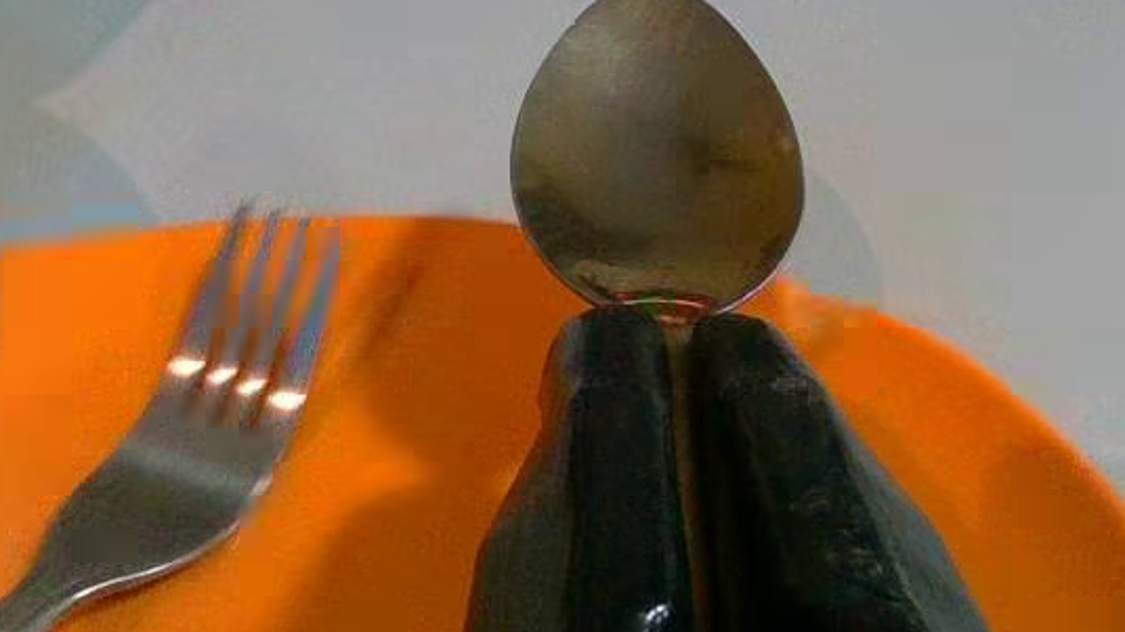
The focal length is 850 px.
* **the metal spoon breadth:** 46 mm.
